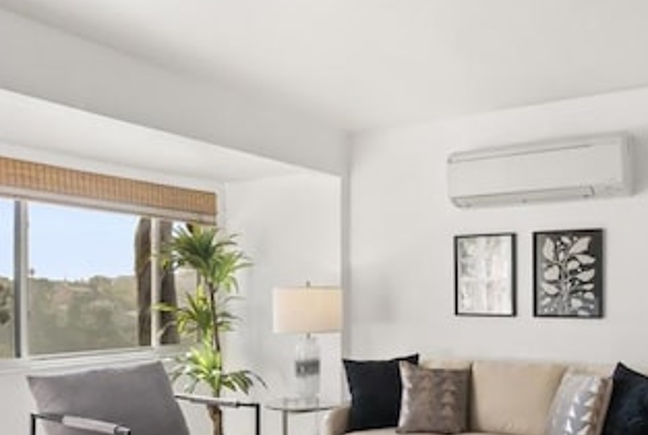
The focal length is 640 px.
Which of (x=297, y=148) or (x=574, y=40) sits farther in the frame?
(x=297, y=148)

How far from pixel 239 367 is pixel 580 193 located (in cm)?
292

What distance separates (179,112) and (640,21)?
2.37 m

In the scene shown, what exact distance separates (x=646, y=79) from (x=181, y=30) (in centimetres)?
240

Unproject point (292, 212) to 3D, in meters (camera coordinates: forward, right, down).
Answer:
(4.95, -0.21, -0.02)

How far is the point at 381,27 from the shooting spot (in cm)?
300

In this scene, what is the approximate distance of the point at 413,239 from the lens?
4.40 m

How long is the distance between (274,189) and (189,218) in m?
0.66

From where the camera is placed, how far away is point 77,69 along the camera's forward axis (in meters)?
3.33

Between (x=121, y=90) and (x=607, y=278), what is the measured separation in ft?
9.14

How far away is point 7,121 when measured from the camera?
142 inches

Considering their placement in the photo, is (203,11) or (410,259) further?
(410,259)

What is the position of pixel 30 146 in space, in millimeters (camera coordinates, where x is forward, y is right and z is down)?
(4192, -1676, -383)

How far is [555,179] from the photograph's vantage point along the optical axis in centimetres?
363

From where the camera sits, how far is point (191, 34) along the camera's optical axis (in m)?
3.21

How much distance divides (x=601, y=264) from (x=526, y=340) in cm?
66

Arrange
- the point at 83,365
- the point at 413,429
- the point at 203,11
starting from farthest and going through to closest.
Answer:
the point at 83,365
the point at 413,429
the point at 203,11

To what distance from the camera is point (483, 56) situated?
3.27 metres

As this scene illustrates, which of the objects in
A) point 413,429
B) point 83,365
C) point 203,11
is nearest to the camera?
point 203,11

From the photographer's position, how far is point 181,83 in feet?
12.4

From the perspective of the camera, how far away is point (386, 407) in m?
3.72

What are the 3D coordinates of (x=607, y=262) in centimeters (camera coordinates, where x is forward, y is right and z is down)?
(355, 165, 25)

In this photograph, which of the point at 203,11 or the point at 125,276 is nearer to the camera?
the point at 203,11
